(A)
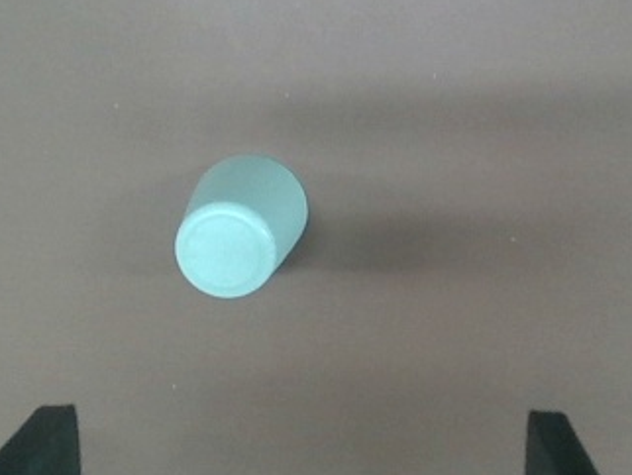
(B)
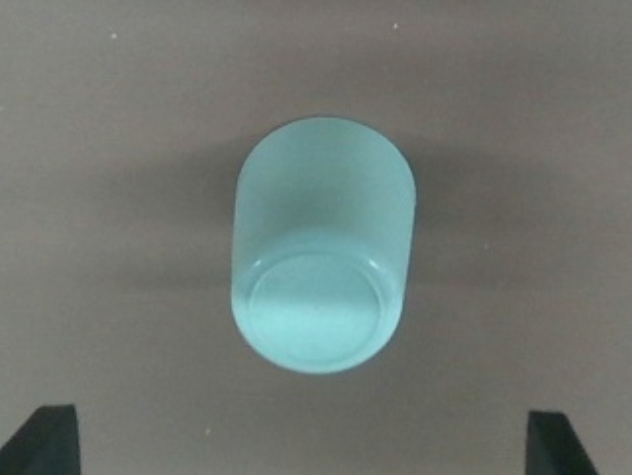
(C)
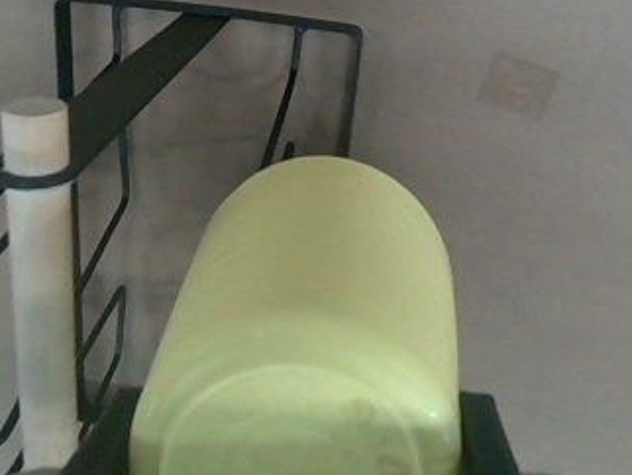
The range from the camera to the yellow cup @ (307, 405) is 12.9 cm.
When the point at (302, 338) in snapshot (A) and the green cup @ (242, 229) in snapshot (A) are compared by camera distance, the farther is the point at (302, 338) in snapshot (A).
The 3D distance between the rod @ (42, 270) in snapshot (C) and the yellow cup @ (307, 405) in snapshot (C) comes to 8.5 cm.
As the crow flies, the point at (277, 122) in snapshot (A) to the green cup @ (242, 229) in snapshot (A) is 9.4 cm.
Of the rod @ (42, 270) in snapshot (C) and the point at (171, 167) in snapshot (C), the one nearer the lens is the rod @ (42, 270) in snapshot (C).
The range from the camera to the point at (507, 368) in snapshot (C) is 38.8 cm.
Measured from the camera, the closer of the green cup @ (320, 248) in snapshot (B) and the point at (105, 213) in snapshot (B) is the green cup @ (320, 248) in snapshot (B).
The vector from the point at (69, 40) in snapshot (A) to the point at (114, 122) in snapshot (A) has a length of 5.9 cm.
